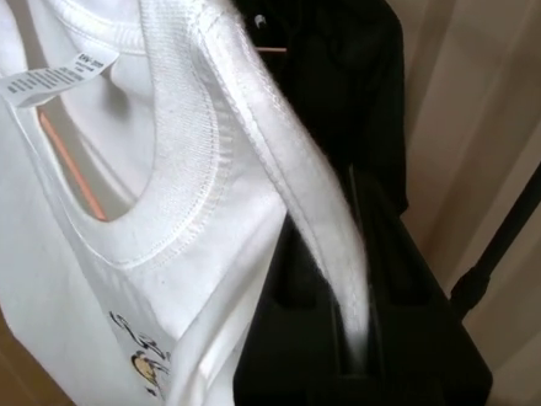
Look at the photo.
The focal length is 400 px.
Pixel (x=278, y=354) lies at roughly 7 cm from the camera.
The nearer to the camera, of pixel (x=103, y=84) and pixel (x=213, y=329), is pixel (x=213, y=329).
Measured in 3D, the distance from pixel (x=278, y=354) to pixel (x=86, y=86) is 19 cm.
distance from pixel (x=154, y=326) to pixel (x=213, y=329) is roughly 5 cm
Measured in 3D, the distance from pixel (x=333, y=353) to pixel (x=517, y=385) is 127 cm.
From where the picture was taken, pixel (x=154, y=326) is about 21 cm away.
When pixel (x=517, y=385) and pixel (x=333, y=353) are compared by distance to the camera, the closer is pixel (x=333, y=353).
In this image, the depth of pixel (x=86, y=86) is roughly 22 cm.
